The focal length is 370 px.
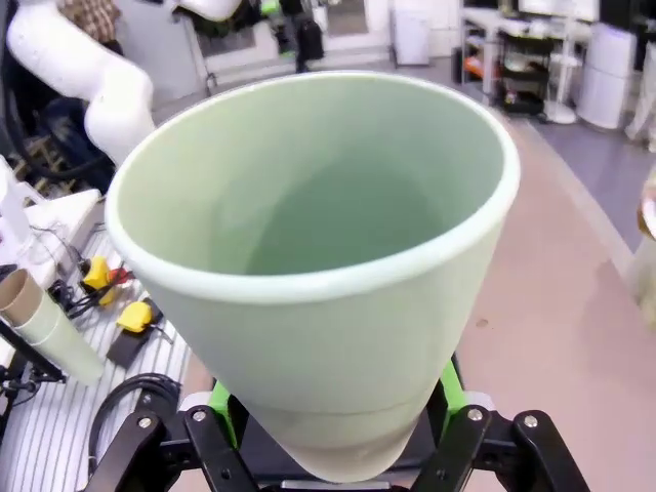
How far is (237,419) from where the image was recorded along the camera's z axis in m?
0.112

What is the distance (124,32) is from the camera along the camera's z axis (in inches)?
118.03

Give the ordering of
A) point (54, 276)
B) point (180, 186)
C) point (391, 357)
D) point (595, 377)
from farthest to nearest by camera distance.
point (54, 276) → point (595, 377) → point (180, 186) → point (391, 357)

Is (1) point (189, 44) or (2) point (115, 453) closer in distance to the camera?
(2) point (115, 453)

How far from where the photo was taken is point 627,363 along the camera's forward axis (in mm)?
324

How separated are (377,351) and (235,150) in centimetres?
7.0

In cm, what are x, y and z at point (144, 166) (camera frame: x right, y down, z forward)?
(-4.3, -2.1, 7.7)

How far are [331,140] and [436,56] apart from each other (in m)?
4.276

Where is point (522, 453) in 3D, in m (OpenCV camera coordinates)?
(0.053, 0.054, 0.082)

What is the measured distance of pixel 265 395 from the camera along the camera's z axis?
0.078 metres

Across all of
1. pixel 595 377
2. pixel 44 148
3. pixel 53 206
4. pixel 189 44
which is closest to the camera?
pixel 595 377

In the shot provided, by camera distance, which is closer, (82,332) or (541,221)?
(541,221)

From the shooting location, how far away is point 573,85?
2.496 m

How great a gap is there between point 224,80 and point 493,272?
412.6cm

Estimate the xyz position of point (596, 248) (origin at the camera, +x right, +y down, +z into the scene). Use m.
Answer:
(0.394, -0.014, 0.450)

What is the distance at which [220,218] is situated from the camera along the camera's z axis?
0.108m

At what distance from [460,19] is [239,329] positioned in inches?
152.11

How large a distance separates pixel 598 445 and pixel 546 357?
0.121m

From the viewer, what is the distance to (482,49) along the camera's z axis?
2.529 m

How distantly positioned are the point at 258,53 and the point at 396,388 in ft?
13.955

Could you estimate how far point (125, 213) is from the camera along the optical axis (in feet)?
0.222

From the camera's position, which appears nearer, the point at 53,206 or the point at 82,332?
the point at 82,332

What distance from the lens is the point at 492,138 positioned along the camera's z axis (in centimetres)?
6.9
